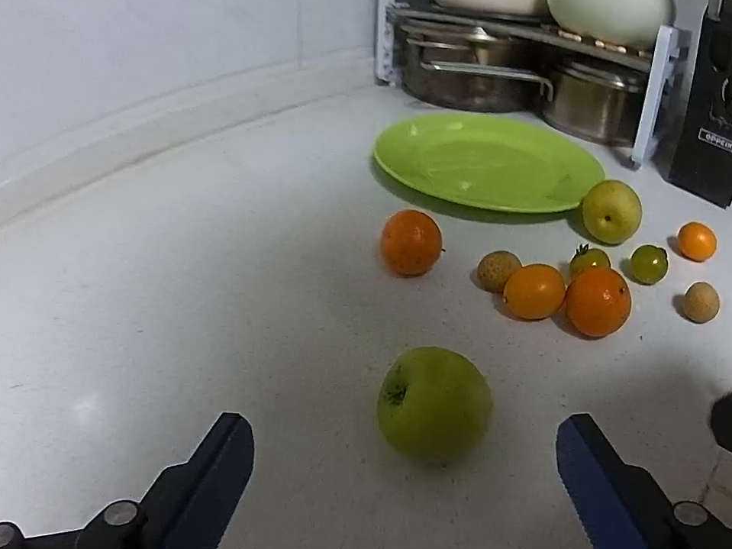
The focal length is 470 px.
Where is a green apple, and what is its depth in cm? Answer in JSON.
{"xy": [433, 408], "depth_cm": 18.2}
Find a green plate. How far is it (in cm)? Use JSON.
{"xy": [475, 160], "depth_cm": 45.6}
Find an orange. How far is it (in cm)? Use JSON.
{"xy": [598, 298], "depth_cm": 25.3}
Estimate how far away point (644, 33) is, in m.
0.41
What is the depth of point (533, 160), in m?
0.47
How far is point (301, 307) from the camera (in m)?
0.28
